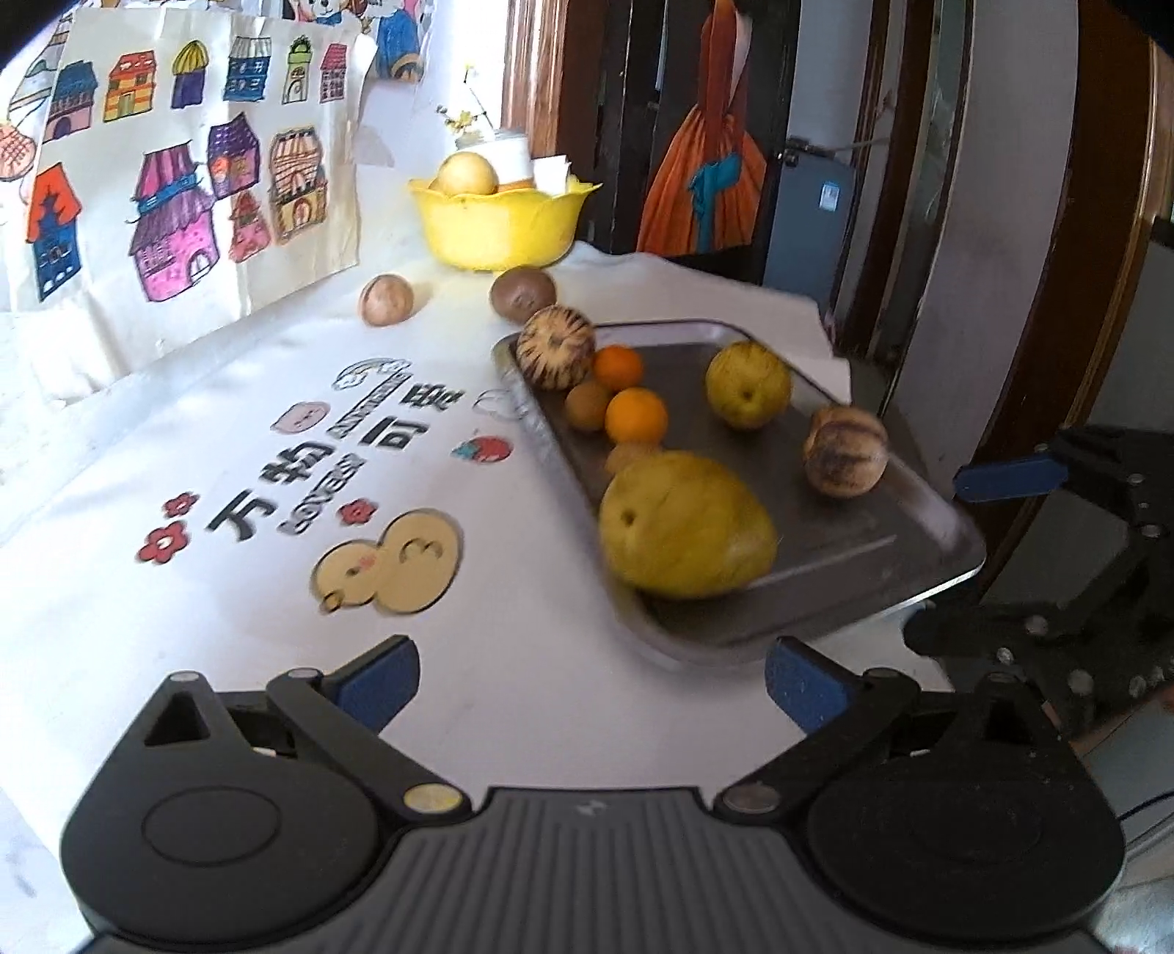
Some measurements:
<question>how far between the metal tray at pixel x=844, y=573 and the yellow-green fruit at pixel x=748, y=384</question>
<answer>11.7 centimetres</answer>
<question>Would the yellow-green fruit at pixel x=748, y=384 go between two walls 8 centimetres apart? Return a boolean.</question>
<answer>true</answer>
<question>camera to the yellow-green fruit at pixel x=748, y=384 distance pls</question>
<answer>28.4 centimetres</answer>
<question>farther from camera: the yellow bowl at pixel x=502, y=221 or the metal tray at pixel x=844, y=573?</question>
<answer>the yellow bowl</answer>
